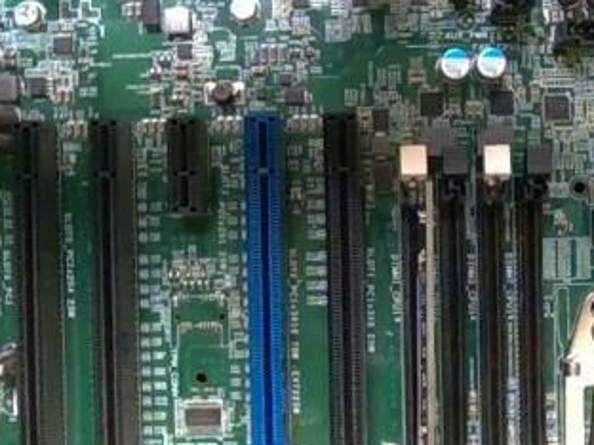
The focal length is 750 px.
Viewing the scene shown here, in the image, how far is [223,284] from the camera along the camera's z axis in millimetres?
206

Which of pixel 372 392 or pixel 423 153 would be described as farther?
pixel 372 392

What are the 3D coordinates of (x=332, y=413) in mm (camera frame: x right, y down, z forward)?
(10, 51, 200)

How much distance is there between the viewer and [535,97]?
0.20 metres

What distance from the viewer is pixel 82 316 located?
21.0 centimetres

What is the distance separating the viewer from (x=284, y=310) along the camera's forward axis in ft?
0.66

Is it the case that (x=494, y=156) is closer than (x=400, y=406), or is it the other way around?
(x=494, y=156)

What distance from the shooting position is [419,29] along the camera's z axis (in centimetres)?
19.9

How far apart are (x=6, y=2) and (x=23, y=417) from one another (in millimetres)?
112

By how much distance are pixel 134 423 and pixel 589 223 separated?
0.437 feet

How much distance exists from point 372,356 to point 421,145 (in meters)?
0.06

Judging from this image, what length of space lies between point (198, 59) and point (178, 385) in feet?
0.29

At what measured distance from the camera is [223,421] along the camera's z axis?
0.21 m

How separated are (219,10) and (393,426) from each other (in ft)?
0.40

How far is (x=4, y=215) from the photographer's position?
0.21m

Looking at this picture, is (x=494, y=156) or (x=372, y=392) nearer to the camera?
(x=494, y=156)

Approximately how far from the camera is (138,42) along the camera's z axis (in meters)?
0.21

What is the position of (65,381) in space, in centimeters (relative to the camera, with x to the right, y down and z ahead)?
(-6.2, 4.3, 21.0)

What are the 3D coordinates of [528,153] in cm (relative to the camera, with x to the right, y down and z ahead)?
(5.7, -1.7, 18.0)

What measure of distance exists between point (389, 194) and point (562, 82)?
0.183ft

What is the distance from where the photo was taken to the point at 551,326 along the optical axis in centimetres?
19.6
